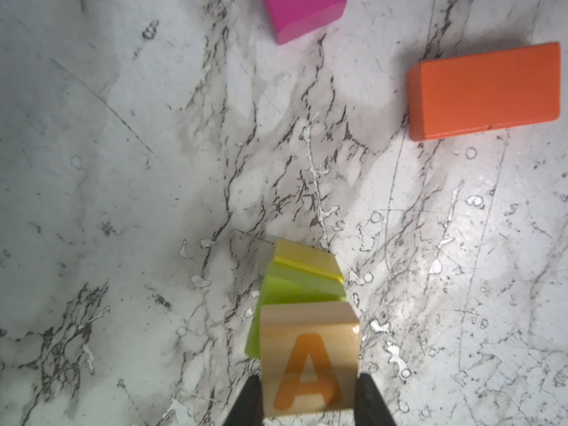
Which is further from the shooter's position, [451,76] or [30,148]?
[30,148]

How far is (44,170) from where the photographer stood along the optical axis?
0.481ft

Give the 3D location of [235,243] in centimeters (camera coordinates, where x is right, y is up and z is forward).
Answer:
(-2.3, -1.4, 15.0)

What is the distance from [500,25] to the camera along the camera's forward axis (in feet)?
0.433

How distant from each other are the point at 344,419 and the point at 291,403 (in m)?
0.094

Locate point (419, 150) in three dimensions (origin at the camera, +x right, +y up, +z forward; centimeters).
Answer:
(6.5, 2.8, 14.1)

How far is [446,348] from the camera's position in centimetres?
15.6

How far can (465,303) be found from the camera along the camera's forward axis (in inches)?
5.97

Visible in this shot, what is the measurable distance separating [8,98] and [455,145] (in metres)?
0.203

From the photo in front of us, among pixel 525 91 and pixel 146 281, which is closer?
pixel 525 91

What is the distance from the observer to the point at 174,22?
13.6 centimetres

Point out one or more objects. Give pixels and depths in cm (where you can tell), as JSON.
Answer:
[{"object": "yellow cube", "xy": [304, 255]}, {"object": "lime cube", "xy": [287, 290], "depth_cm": 10.5}]

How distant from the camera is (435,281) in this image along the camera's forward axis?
15.0 centimetres

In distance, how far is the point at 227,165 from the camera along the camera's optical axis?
144 millimetres

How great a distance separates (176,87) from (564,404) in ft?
0.849

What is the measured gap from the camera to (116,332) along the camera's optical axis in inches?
6.22

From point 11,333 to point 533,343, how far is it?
0.271 meters
